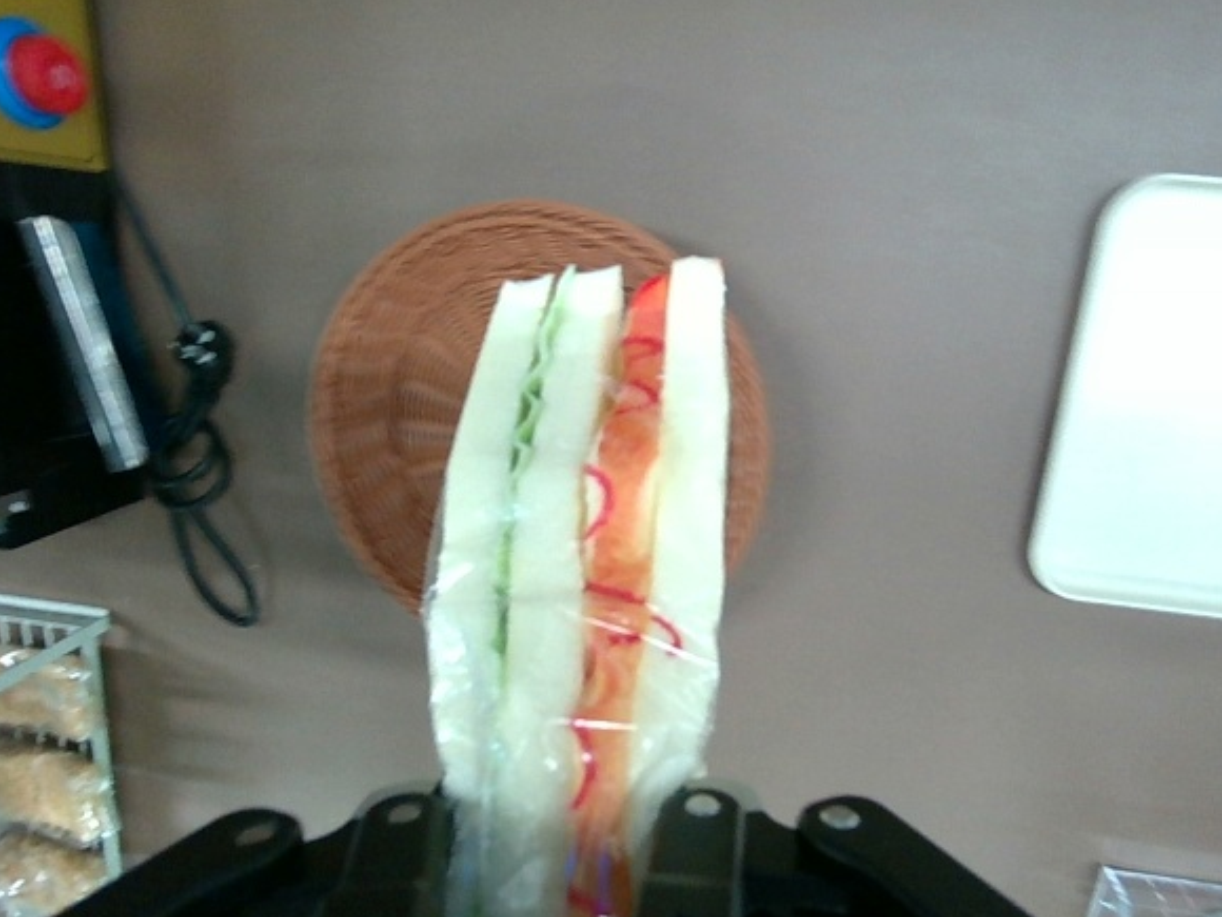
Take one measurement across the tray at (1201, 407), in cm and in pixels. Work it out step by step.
Real size ≈ 27.3 cm
Edge pixels: (1181, 613), (1214, 178)
Apparent size = √((1214 − 1181)² + (613 − 178)²) = 436 px
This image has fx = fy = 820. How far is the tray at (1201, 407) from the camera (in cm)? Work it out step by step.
Distance from the camera = focal length × real size / apparent size = 820 × 27.3 / 436 = 51.3 cm
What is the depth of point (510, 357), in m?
0.169
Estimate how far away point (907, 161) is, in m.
0.490
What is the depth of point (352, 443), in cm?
54.1
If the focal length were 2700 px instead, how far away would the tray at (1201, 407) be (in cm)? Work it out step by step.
Distance from the camera = focal length × real size / apparent size = 2700 × 27.3 / 436 = 169.1 cm
